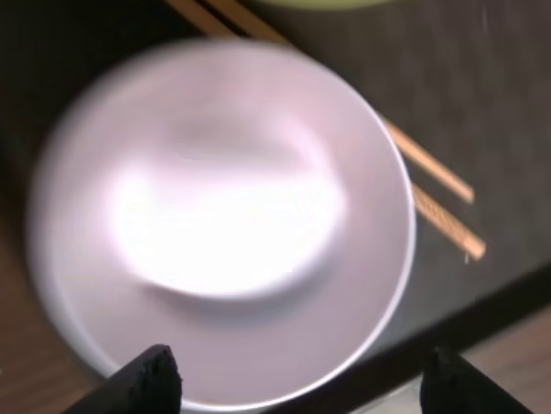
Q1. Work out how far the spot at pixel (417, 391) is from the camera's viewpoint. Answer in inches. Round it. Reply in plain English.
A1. The spot at pixel (417, 391) appears at a camera distance of 9 in.

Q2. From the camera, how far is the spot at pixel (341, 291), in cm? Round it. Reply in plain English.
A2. The spot at pixel (341, 291) is at a depth of 17 cm.

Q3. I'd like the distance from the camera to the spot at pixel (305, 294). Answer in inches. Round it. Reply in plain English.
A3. The camera sees the spot at pixel (305, 294) at a depth of 7 in.

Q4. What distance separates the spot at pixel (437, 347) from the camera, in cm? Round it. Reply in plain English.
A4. The camera sees the spot at pixel (437, 347) at a depth of 22 cm.

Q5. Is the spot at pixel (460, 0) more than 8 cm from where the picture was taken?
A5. yes

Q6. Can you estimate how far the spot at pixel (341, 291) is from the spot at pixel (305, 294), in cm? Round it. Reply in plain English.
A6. Taking depth into account, the spot at pixel (305, 294) and the spot at pixel (341, 291) are 2 cm apart.

